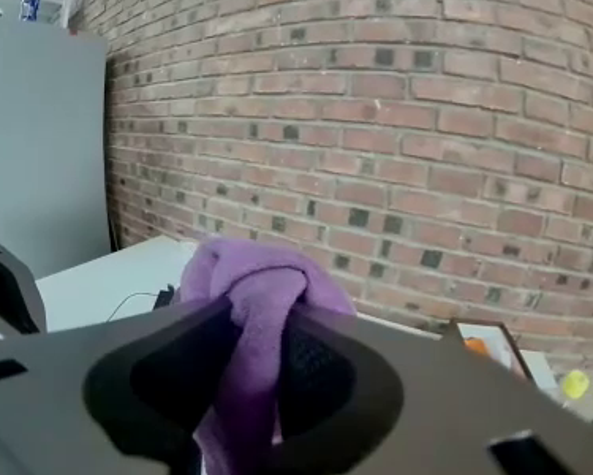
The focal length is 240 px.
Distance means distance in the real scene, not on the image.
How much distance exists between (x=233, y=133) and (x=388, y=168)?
400 mm

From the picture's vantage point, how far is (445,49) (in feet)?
1.178

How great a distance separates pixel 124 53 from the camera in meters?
0.597

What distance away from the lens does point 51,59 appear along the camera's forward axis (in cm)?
37.1

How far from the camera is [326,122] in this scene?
495 mm

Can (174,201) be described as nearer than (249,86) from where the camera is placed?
No

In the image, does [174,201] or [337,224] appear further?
[174,201]

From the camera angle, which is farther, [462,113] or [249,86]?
[249,86]

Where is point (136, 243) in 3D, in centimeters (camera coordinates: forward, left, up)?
(90.6, 68.9, -5.1)

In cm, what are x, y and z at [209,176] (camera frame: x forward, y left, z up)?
(65.2, 25.6, 17.6)

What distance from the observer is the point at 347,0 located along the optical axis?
1.206 ft

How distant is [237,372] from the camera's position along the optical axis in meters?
0.106

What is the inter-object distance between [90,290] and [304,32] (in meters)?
0.823

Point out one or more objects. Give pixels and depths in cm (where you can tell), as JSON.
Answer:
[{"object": "purple cloth", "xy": [252, 285], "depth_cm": 10.5}, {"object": "white table", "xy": [108, 269], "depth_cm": 55.6}, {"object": "brick wall", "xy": [429, 70], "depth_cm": 38.6}, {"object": "open box", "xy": [487, 341]}]

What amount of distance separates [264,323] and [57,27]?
104.2cm

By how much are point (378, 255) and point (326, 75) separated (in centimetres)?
43.0

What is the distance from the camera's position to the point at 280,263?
10.9 centimetres

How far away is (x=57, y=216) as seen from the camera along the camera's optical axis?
606 millimetres
